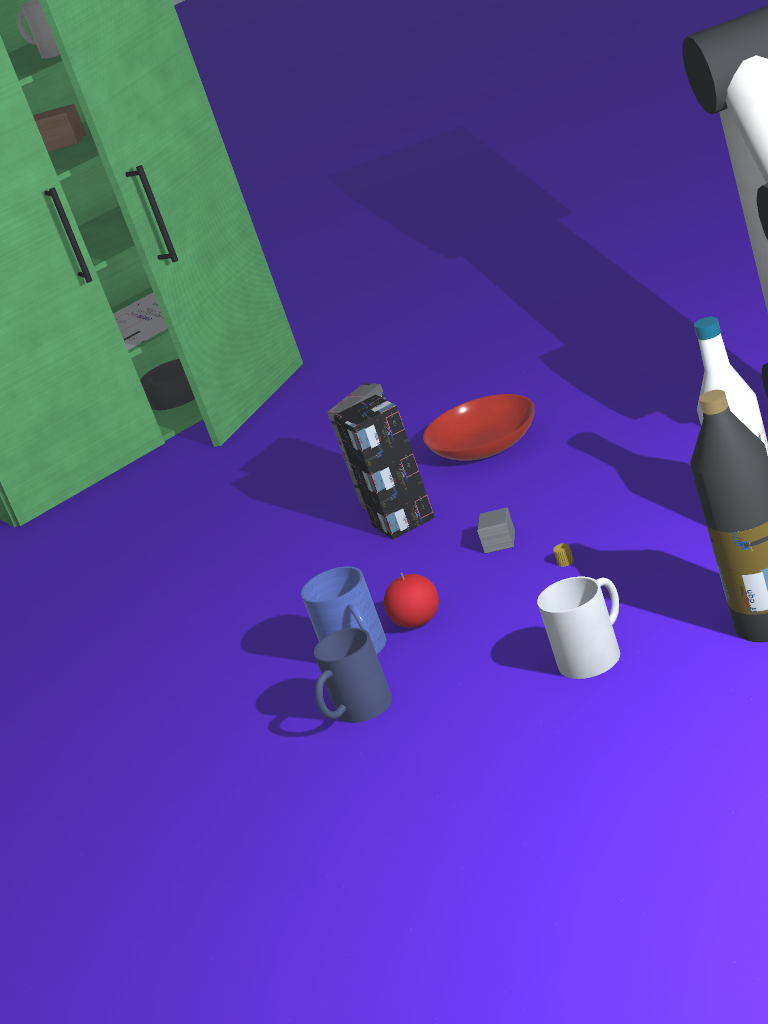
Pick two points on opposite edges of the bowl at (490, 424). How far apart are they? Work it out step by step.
Actual size: about 17.4 cm
Edge pixels: (428, 445), (534, 410)
Size in the image = sqrt((534 - 428)^2 + (445 - 410)^2) = 112 px
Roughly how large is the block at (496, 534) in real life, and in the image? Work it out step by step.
Actual size: about 5.6 cm
Edge pixels: (491, 511), (500, 549)
Size in the image = sqrt((500 - 491)^2 + (549 - 511)^2) = 39 px
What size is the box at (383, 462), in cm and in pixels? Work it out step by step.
Actual size: about 20.3 cm
Edge pixels: (361, 401), (408, 531)
Size in the image = sqrt((408 - 361)^2 + (531 - 401)^2) = 138 px
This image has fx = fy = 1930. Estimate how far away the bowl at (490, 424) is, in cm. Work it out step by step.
Distance = focal length * actual size / size in the image = 1930 * 17.4 / 112 = 299.8 cm
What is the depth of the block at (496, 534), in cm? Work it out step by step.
Distance = focal length * actual size / size in the image = 1930 * 5.6 / 39 = 277.1 cm
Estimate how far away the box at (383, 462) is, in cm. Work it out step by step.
Distance = focal length * actual size / size in the image = 1930 * 20.3 / 138 = 283.9 cm
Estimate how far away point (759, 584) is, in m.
2.26
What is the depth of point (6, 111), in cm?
312.5
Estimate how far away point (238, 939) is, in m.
2.11
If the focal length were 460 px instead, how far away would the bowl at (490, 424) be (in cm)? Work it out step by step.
Distance = focal length * actual size / size in the image = 460 * 17.4 / 112 = 71.5 cm
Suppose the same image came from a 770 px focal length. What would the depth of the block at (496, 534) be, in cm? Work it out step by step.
Distance = focal length * actual size / size in the image = 770 * 5.6 / 39 = 110.6 cm
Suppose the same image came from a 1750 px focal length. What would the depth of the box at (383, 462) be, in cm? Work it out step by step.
Distance = focal length * actual size / size in the image = 1750 * 20.3 / 138 = 257.4 cm
